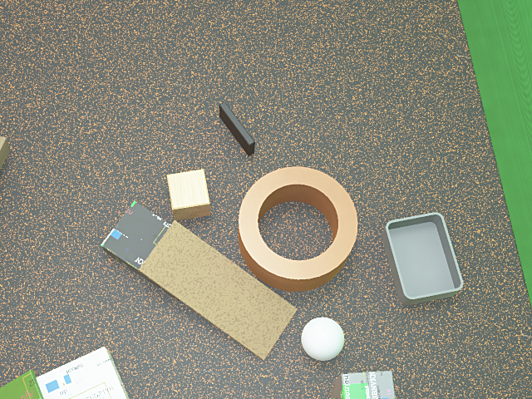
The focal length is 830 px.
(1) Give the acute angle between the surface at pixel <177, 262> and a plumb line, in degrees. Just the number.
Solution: 77
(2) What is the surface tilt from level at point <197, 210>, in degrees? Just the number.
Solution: 90
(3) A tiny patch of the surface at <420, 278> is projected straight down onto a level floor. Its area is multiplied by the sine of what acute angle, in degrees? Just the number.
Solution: 90
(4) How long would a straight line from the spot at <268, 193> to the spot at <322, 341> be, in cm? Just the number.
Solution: 15
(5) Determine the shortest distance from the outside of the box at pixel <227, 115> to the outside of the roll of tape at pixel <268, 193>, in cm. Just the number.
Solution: 4
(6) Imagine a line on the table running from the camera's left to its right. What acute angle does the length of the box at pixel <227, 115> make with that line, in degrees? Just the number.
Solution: 55
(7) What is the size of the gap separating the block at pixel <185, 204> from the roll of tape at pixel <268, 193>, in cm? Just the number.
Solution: 3
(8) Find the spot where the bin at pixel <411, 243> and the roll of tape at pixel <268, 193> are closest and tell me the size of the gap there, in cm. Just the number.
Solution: 3
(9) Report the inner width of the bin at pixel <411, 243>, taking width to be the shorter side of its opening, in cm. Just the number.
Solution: 5
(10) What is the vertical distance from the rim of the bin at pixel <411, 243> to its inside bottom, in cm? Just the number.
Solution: 2
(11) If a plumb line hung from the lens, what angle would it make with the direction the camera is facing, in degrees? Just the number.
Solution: 20
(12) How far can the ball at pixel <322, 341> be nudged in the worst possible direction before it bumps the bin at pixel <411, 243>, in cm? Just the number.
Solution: 7
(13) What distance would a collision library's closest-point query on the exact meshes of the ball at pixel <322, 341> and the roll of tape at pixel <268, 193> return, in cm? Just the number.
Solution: 3
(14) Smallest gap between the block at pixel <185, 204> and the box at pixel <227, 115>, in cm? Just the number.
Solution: 5
